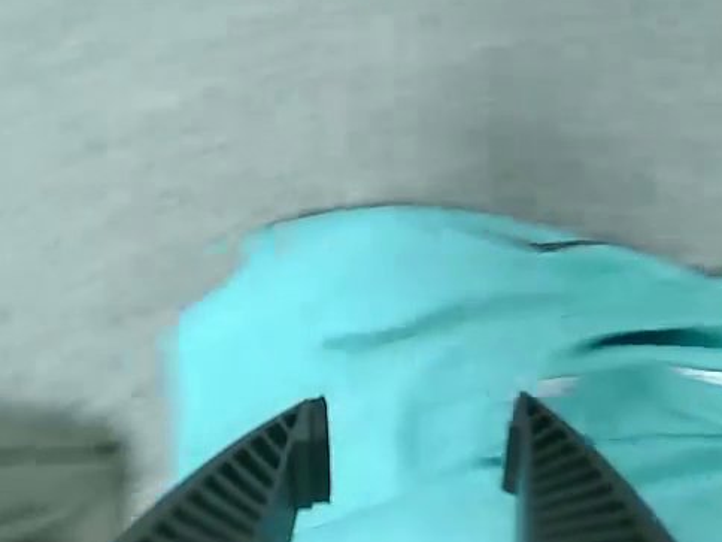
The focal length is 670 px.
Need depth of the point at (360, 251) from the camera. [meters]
0.321 meters.
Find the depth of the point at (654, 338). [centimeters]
28.7 centimeters.
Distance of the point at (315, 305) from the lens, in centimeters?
31.9 centimeters.
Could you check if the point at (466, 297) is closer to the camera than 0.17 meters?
No.
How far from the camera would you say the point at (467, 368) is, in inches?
11.9 inches.
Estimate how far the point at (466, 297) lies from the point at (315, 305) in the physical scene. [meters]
0.071 meters.
